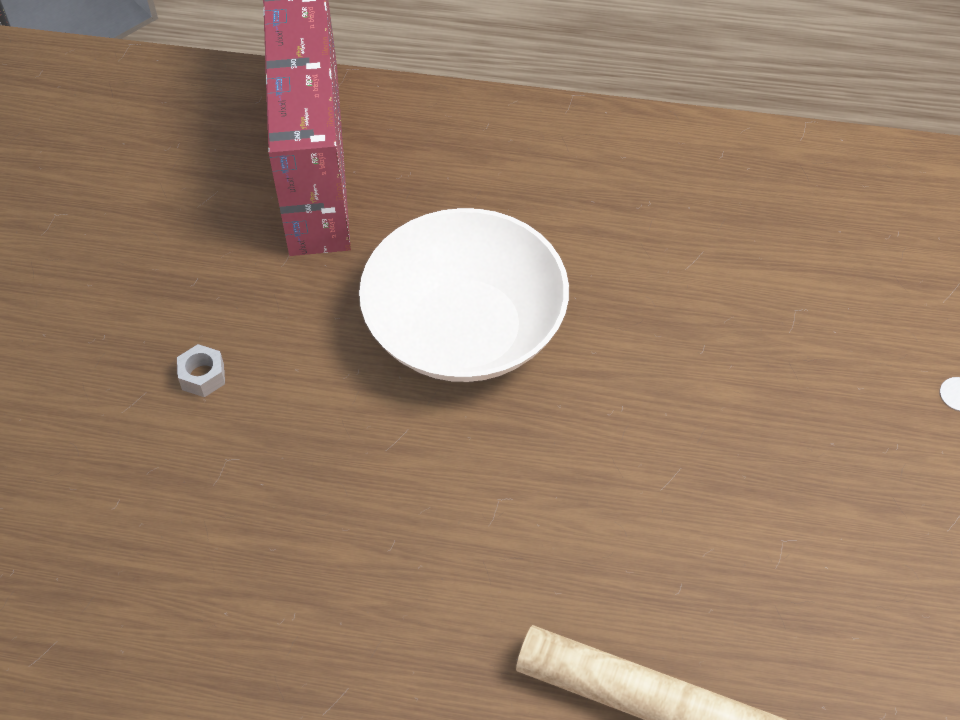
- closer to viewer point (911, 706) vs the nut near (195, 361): point (911, 706)
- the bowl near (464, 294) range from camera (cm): 86.3
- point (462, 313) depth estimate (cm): 85.5
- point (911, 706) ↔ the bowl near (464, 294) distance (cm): 35.1
